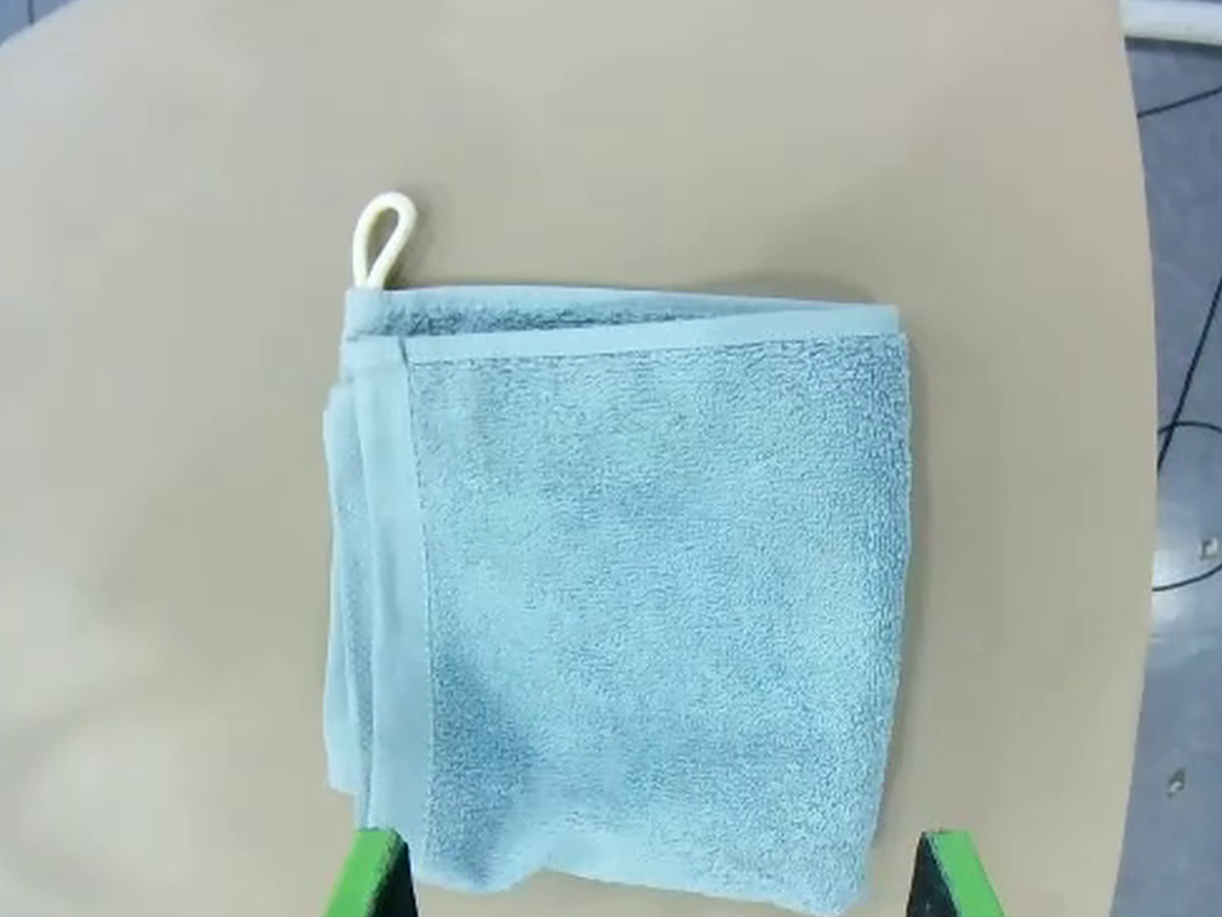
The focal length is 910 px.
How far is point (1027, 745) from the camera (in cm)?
26.5
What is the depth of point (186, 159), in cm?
27.6
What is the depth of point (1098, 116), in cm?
21.7
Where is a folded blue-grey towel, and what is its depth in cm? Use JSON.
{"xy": [627, 625], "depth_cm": 26.4}
